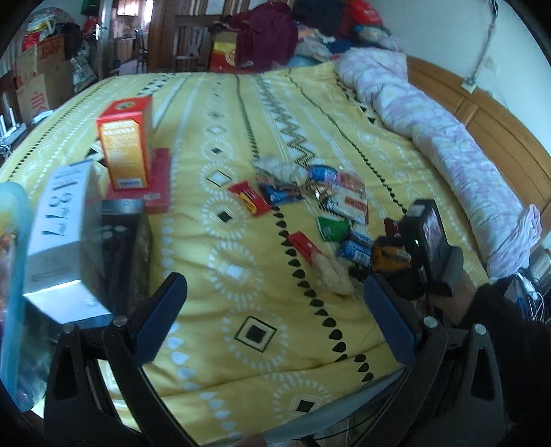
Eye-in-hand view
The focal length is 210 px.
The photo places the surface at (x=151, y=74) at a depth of 0.815 m.
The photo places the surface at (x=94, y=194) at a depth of 0.169 m.
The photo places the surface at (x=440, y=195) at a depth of 0.502 m.
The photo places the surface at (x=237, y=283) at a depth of 0.271 m.
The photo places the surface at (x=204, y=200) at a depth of 0.350 m.
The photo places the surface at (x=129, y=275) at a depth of 0.169 m.
